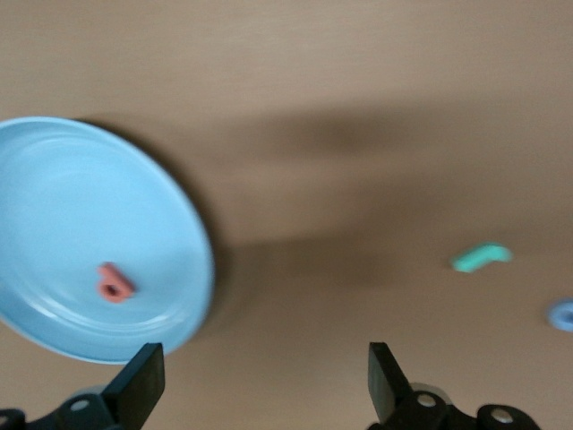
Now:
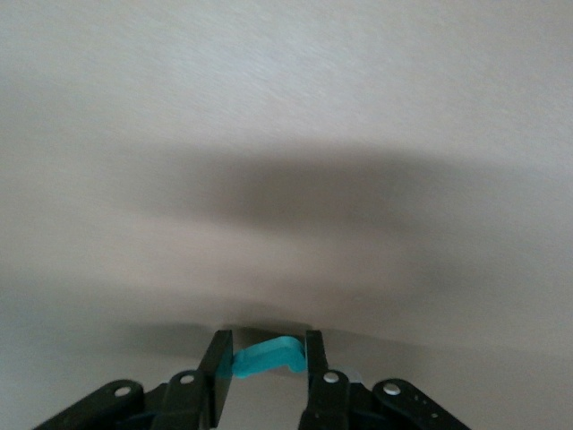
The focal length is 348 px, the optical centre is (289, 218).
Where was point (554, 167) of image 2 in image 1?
out of view
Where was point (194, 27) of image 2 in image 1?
[392, 66]
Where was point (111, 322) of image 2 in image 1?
[362, 262]
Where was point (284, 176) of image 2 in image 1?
[463, 138]
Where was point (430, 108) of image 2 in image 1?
[556, 66]
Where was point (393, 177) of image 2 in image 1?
[537, 117]
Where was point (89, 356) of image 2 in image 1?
[351, 287]
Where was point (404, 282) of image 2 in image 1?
[555, 183]
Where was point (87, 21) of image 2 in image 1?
[326, 84]
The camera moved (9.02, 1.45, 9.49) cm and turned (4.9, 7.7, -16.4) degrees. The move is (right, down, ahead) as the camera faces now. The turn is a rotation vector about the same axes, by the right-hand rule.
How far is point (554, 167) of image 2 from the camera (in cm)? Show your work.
Same point in image 1: out of view, so can't triangulate
Depth: about 13.5 cm
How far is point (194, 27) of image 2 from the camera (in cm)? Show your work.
Same point in image 1: (392, 66)
Lens distortion: small
Corrected for the turn = (392, 66) rotated by (-4.9, -7.7, 16.4) degrees = (373, 131)
Parallax in x = 373 - 194 = 179 px
Pixels from centre = 373 - 289 = 84 px
Depth = (focal length * move right - pixels from centre * move ahead) / parallax = (348 * 9.02 - 84 * 9.49) / 179 = (3138.96 - 797.16) / 179 = 2341.8 / 179 = 13.1 cm
